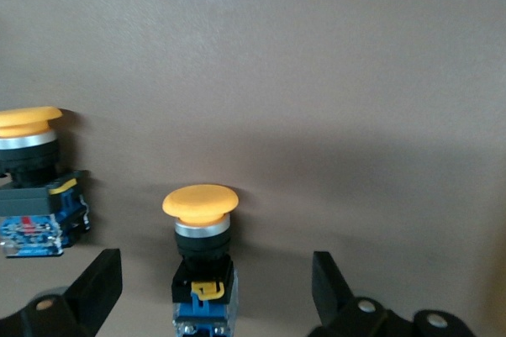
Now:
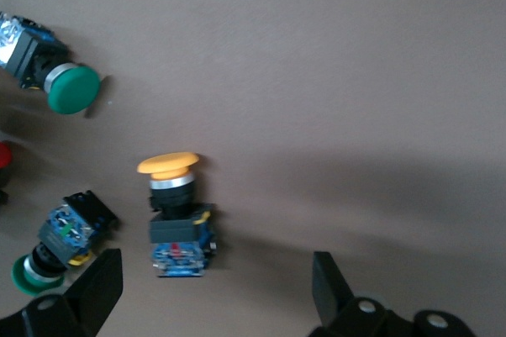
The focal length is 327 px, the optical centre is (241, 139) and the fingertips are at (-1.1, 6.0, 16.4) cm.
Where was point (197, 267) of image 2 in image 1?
[55, 245]
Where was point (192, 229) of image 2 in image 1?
[47, 200]
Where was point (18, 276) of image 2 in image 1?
out of view
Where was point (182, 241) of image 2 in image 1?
[36, 214]
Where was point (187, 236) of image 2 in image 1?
[41, 207]
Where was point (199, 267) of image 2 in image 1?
[57, 245]
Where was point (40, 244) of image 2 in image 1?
out of view
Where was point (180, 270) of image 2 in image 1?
[33, 248]
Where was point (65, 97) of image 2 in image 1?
out of view
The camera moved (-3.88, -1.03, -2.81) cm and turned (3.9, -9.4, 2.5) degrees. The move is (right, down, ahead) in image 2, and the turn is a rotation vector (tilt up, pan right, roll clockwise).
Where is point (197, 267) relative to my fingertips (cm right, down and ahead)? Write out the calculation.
Match in image 1: (55, 245)
Lens distortion: small
Corrected for the turn = (55, 245) rotated by (-3.9, 9.4, -2.5) degrees = (122, 268)
Disparity in x = 122 - 197 = -75 px
Pixels from centre = 122 - 241 = -119 px
Depth = (focal length * move right - pixels from centre * move ahead) / disparity = (327 * (-3.88) - (-119) * (-2.81)) / (-75) = (-1268.76 - 334.39) / (-75) = -1603.15 / (-75) = 21.4 cm
Right of the camera = (x - centre x) * depth / focal length = (197 - 241) * 21.4 / 327 = -2.9 cm
Down from the camera = (y - centre y) * depth / focal length = (267 - 139) * 21.4 / 327 = 8.4 cm
From the fingertips = (right, down, depth) - fingertips = (-2.9, 8.4, 21.4) - (-1.1, 6.0, 16.4) = (-1.8, 2.4, 5.0) cm
Is that point where the fingertips would close? no
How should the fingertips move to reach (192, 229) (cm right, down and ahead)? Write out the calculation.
Match in image 1: (47, 200)
Lens distortion: small
Corrected for the turn = (47, 200) rotated by (-3.9, 9.4, -2.5) degrees = (114, 225)
Disparity in x = 114 - 192 = -78 px
Pixels from centre = 114 - 241 = -127 px
Depth = (focal length * move right - pixels from centre * move ahead) / disparity = (327 * (-3.88) - (-127) * (-2.81)) / (-78) = (-1268.76 - 356.87) / (-78) = -1625.63 / (-78) = 20.8 cm
Right of the camera = (x - centre x) * depth / focal length = (192 - 241) * 20.8 / 327 = -3.1 cm
Down from the camera = (y - centre y) * depth / focal length = (229 - 139) * 20.8 / 327 = 5.7 cm
From the fingertips = (right, down, depth) - fingertips = (-3.1, 5.7, 20.8) - (-1.1, 6.0, 16.4) = (-2.0, -0.3, 4.4) cm
Is that point where the fingertips would close? no
